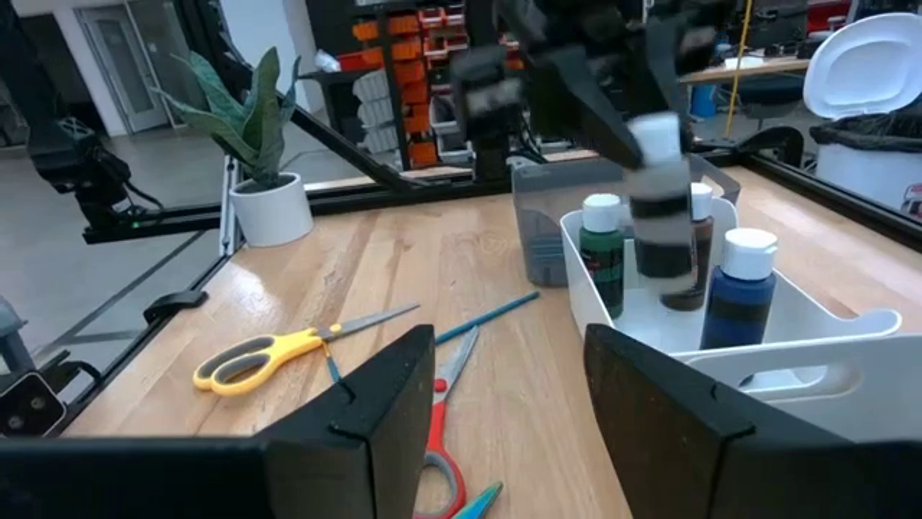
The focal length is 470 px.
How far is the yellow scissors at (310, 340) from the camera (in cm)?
38.2
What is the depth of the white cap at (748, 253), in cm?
28.6
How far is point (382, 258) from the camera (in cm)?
54.7
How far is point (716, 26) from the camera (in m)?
0.291
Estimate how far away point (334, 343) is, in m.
0.403
